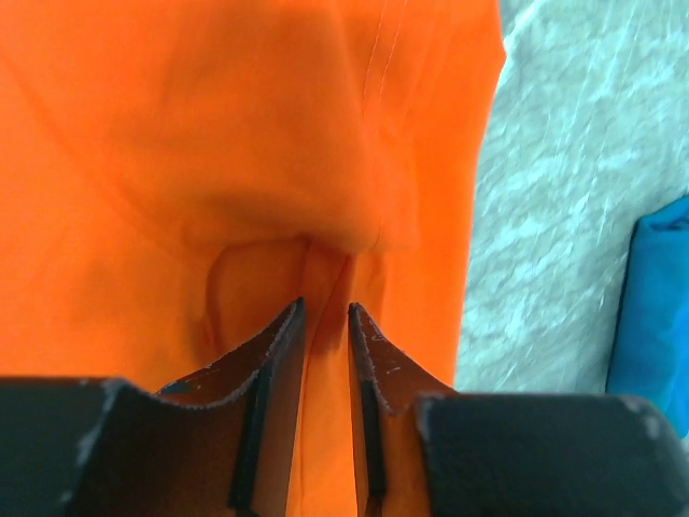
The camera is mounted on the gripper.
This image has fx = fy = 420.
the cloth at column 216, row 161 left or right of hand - Left.
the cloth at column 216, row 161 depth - 0.110 m.
